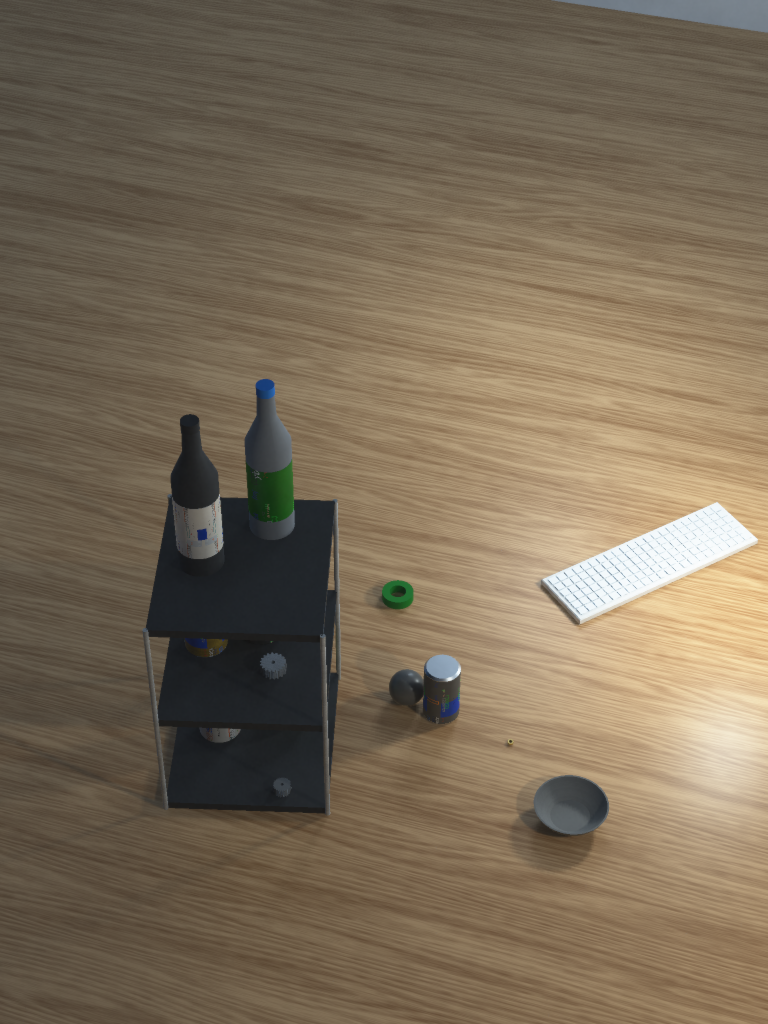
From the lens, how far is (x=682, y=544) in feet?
12.76

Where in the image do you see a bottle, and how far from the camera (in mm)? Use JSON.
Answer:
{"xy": [269, 469], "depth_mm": 3163}

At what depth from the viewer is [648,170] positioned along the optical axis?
16.113 feet

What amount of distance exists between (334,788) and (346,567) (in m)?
0.56

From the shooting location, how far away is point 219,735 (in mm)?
3485

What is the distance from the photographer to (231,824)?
11.123 feet

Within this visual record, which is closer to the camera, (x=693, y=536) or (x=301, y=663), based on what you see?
(x=301, y=663)

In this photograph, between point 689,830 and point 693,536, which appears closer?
point 689,830

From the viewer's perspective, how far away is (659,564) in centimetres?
384.3

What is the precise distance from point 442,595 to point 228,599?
0.73m

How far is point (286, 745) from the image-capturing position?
3502 mm

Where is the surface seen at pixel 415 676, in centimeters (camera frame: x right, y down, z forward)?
(5.7, 29.9, 356.1)

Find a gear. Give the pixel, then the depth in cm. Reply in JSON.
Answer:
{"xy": [282, 787], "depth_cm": 341.0}

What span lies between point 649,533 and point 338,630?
2.401ft

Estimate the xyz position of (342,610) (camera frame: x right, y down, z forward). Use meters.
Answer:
(-0.080, 0.190, 3.772)

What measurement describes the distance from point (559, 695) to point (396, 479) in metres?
0.67

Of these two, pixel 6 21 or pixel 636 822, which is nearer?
pixel 636 822

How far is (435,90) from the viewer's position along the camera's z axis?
5.19 meters

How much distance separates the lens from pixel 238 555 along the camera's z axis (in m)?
3.24
